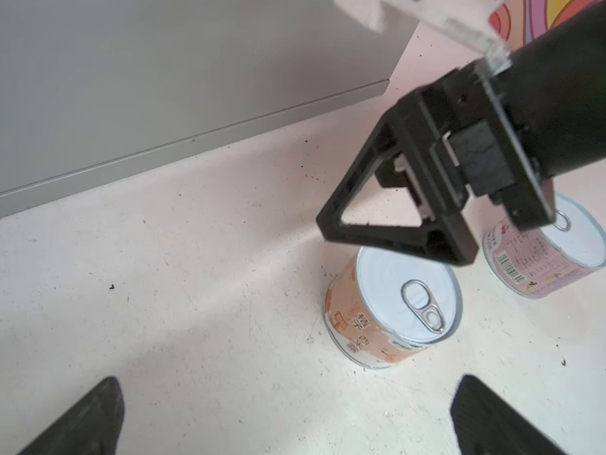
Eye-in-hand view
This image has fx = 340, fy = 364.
Which way should I jog the tool to line it up with the pink can, left or right?
(A) left (B) right
Answer:
B
Tell me the along-axis distance from the gripper's tips to the pink can.
(A) 0.9 in (B) 1.8 in (C) 3.5 in (D) 6.8 in
Answer:
D
